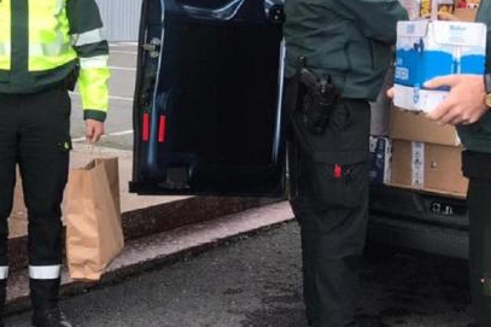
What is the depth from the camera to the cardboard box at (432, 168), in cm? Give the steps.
Opposite edges: (388, 170), (466, 180)
Physical span across the view ≈ 35.0 cm
Span in the image = √((466 − 388)² + (180 − 170)²) = 79 px
Focal length ≈ 1120 px
Distance = focal length × physical span ÷ span in the image = 1120 × 35.0 ÷ 79 = 496.2 cm
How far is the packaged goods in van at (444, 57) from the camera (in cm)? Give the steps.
Opposite edges: (394, 65), (485, 65)
Physical span across the view ≈ 23.7 cm
Span in the image = 485 − 394 = 91 px
Distance = focal length × physical span ÷ span in the image = 1120 × 23.7 ÷ 91 = 291.7 cm
